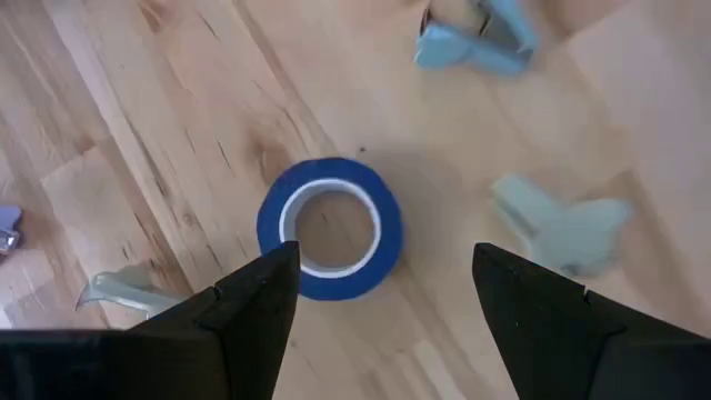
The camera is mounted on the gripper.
With the camera's rightward direction counted as positive, is the sideways correction the gripper needs to line up with the blue remover at (478, 40) positive or negative?
positive

From the camera's view, a person staring at the blue tape roll at (331, 227) hears 'look at the blue remover at (478, 40)'. Which way do they turn, left or right?
right

If this picture were rotated 90 degrees counterclockwise, which of the blue remover at (478, 40) or the blue tape roll at (331, 227) would be further left?
the blue remover

Scanning upward from the bottom edge of the image, which of the blue tape roll at (331, 227) or the blue remover at (478, 40) do you hit last?
the blue remover

